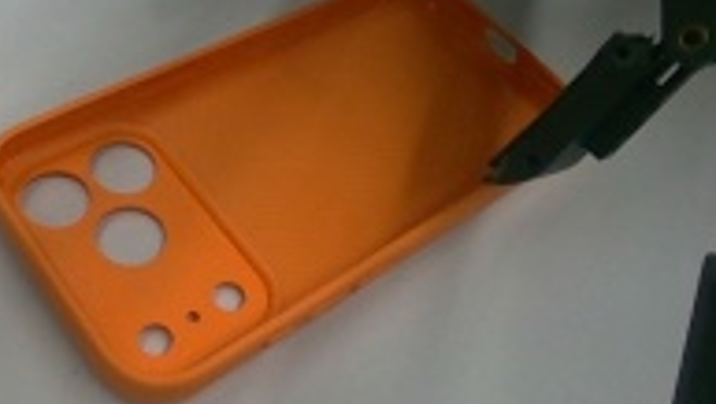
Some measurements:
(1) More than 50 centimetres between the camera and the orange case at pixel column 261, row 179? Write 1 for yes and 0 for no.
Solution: 0
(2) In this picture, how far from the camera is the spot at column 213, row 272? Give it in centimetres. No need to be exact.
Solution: 19 centimetres
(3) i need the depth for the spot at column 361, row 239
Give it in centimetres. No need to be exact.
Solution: 20 centimetres
